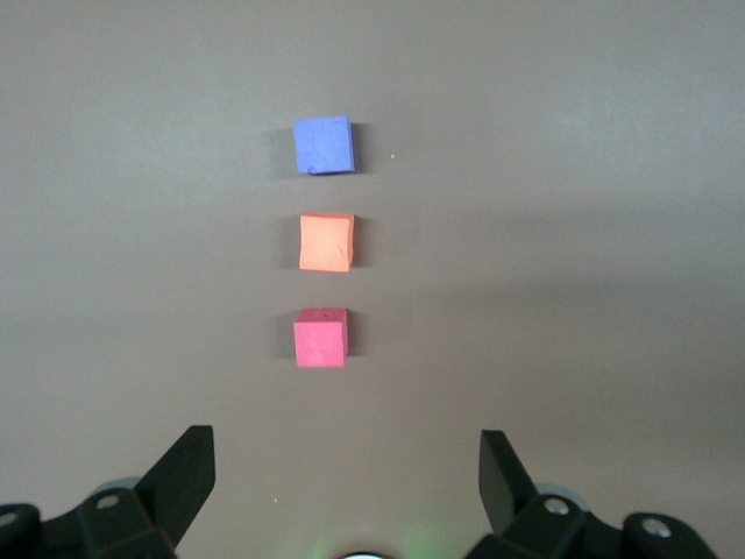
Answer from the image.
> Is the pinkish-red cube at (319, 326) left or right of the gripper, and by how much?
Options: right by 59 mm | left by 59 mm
left by 59 mm
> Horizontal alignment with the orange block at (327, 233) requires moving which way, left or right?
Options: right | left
left
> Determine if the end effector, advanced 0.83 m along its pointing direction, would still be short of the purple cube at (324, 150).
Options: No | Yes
No
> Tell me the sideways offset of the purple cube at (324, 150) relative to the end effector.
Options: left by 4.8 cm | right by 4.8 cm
left by 4.8 cm
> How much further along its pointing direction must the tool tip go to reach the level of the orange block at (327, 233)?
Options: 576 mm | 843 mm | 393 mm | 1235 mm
393 mm
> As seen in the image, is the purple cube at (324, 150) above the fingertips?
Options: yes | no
yes
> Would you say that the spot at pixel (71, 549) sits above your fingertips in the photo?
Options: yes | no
no
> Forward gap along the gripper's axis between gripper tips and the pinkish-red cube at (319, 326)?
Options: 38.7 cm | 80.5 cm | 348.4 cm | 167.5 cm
38.7 cm
